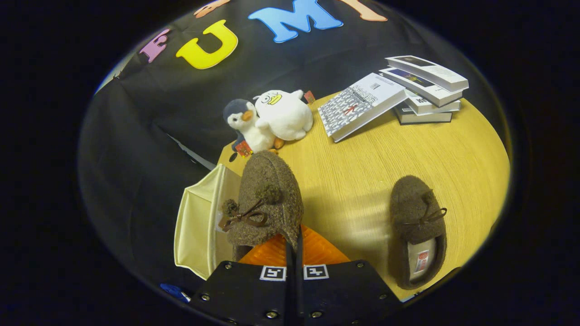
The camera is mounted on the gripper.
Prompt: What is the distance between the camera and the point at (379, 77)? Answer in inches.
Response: About 11.7in.

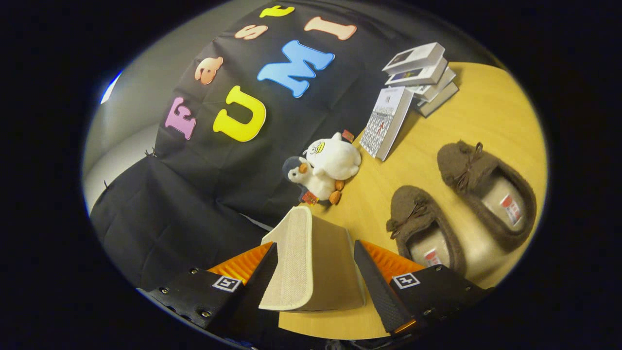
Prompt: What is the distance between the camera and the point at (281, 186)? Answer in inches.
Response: About 37.2in.

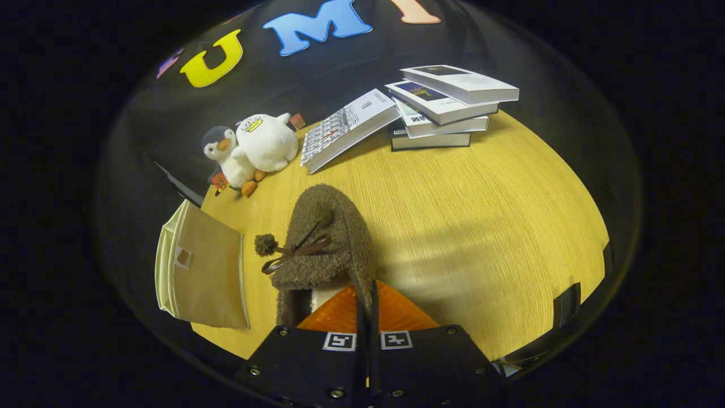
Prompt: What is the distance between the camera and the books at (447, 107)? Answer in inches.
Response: About 9.6in.

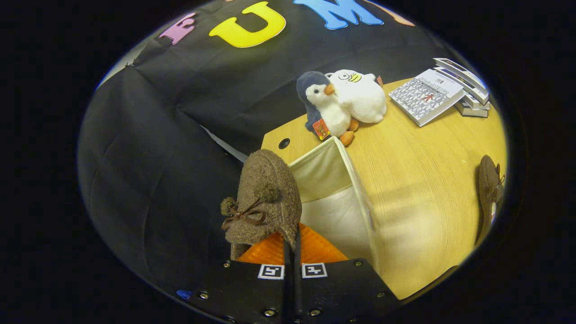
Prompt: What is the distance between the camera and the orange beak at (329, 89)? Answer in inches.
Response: About 11.4in.

